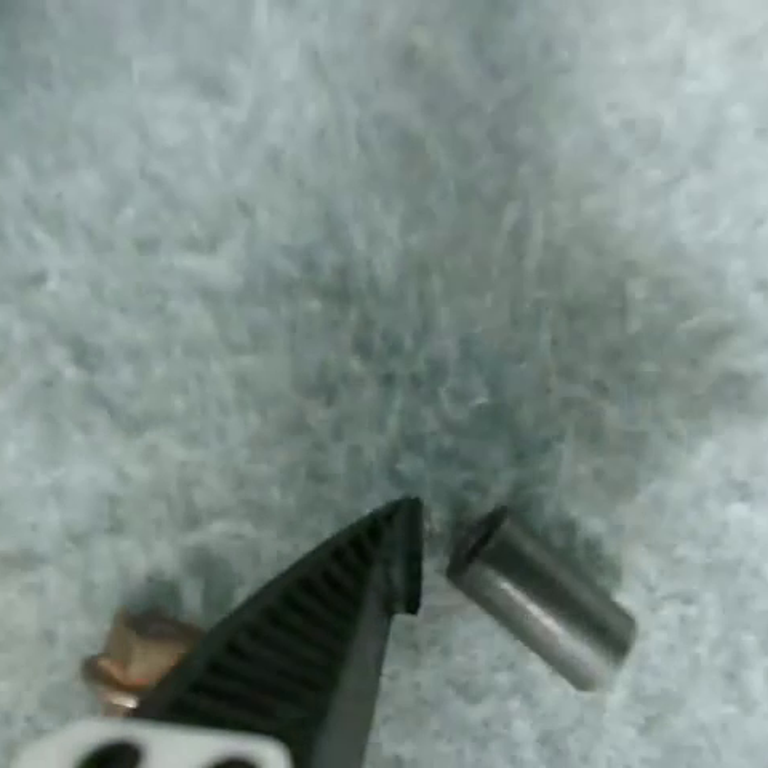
(1) In this picture, how far from the camera is the bolt at column 138, row 653? A rough figure will do.
Solution: 0.11 m
(2) How long is the sleeve at column 540, row 597, as best you can tell? A rough figure will do.
Solution: 0.04 m
(3) Can you measure the bolt at column 138, row 653 to the sleeve at column 540, row 597? A rough figure will do.
Solution: 0.07 m
